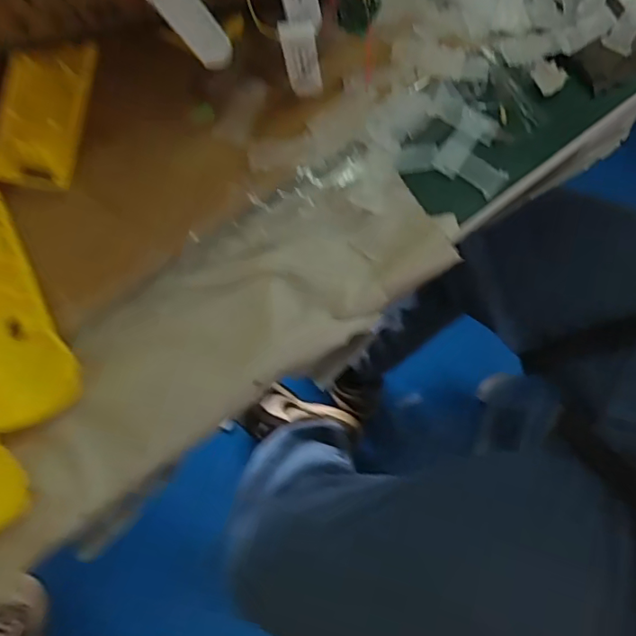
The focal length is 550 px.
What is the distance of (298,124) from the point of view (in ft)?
1.128

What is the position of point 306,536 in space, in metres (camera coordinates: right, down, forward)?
(-0.006, 0.182, 0.491)

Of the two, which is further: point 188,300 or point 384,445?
point 384,445

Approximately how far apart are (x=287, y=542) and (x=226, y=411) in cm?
21.1

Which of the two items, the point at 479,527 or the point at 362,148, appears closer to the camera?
the point at 362,148

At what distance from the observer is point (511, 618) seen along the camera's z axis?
428mm

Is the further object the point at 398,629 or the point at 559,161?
the point at 398,629

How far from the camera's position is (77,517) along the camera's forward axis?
0.322 m

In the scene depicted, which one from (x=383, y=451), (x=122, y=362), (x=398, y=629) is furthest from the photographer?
(x=383, y=451)

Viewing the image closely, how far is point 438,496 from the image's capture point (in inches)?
19.50

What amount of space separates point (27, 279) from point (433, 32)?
0.298 m

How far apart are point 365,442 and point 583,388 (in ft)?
1.895

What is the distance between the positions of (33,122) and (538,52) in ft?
1.082

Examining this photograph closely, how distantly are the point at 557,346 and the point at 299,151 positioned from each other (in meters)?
0.331

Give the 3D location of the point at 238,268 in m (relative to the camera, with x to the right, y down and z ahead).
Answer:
(-0.046, -0.031, 0.339)

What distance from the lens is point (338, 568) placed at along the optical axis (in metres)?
0.471

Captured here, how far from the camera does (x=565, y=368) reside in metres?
0.512

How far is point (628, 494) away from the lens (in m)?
0.386

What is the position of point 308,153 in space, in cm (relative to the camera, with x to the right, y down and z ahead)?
(-0.5, -10.6, 34.3)

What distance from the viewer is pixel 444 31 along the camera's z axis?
34.7 cm

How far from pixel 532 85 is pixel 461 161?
0.081m

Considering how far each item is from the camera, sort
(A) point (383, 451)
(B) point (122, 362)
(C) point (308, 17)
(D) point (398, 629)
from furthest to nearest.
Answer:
(A) point (383, 451), (D) point (398, 629), (B) point (122, 362), (C) point (308, 17)

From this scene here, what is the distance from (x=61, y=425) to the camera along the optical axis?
13.08 inches
